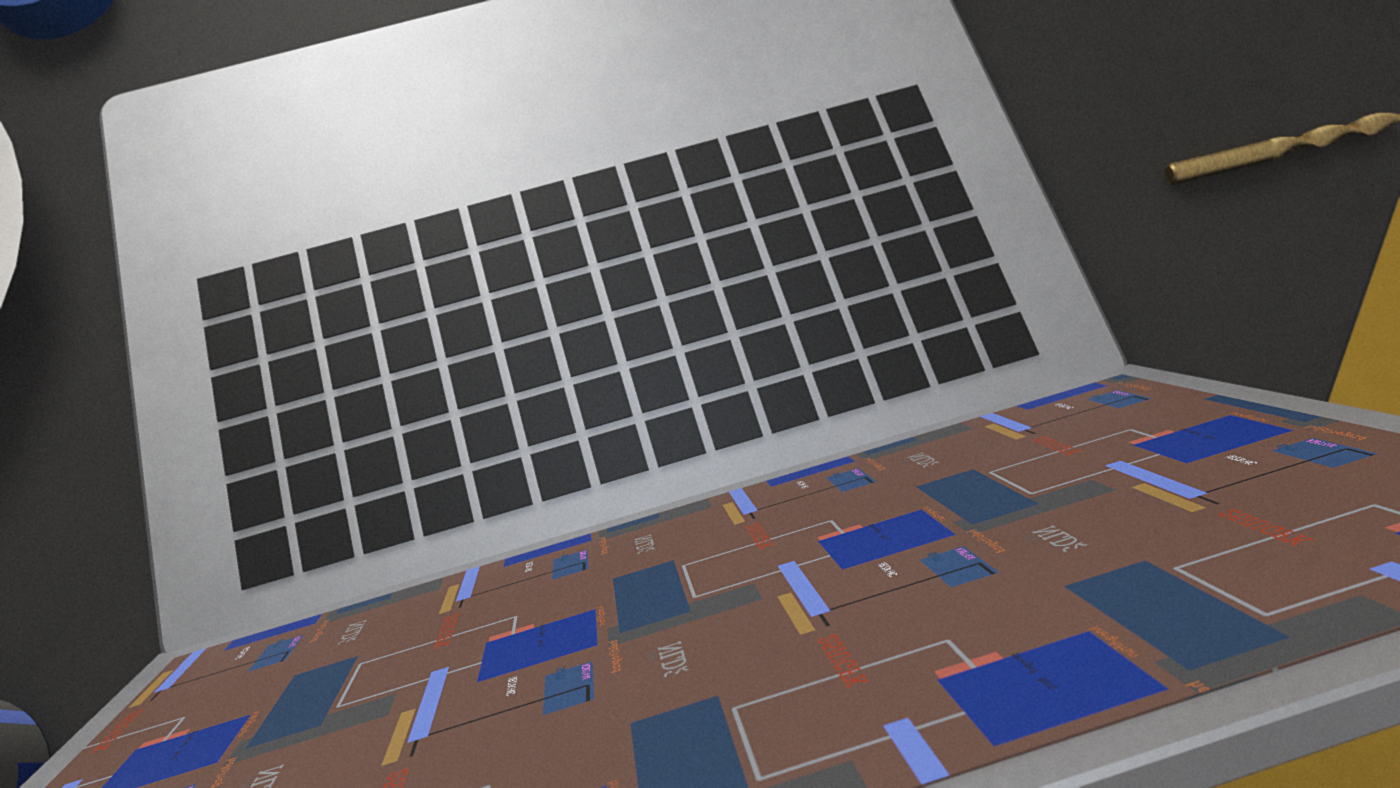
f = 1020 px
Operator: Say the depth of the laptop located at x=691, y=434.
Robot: 327 mm
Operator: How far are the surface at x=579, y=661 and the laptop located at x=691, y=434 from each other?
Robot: 123 mm
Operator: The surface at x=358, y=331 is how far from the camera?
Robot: 343 mm
